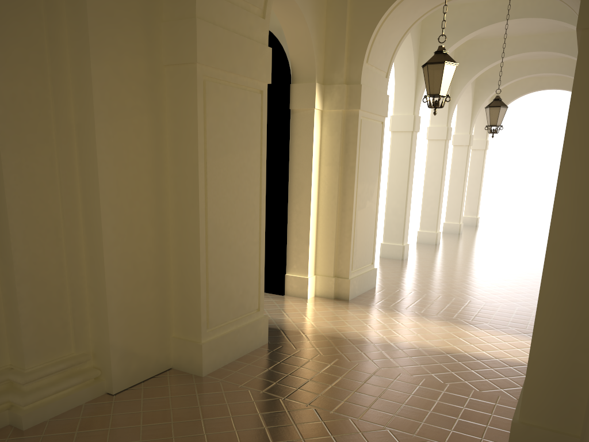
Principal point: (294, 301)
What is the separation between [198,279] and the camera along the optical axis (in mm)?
5988

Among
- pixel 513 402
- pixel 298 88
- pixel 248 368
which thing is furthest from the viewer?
pixel 298 88

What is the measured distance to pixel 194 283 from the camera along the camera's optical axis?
19.8 ft

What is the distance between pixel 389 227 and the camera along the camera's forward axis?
14.7 m

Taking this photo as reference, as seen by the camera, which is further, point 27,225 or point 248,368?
point 248,368

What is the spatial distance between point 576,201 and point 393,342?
4.09 m

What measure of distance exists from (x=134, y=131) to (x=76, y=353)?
247cm

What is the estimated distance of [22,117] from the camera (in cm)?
462

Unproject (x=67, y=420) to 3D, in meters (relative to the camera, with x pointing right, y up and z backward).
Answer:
(-2.29, -1.20, -5.08)

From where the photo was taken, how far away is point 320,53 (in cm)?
901

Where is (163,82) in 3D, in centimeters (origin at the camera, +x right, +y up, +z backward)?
(-146, 242, -558)

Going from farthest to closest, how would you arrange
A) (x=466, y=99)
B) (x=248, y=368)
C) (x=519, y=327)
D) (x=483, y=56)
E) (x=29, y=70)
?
1. (x=466, y=99)
2. (x=483, y=56)
3. (x=519, y=327)
4. (x=248, y=368)
5. (x=29, y=70)

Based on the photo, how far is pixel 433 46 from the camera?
43.1 feet

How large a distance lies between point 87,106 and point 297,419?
3754 mm

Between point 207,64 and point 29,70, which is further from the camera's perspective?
point 207,64

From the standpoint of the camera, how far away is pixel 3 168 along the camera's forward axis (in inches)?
179

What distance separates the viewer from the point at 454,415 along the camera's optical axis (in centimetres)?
544

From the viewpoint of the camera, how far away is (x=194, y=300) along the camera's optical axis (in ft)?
20.0

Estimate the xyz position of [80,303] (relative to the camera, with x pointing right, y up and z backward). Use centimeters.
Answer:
(-231, -2, -544)

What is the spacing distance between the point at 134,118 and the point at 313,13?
4.89 metres

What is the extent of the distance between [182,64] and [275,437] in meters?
4.06

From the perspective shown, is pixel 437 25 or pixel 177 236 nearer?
pixel 177 236

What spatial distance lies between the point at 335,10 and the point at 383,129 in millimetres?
2424
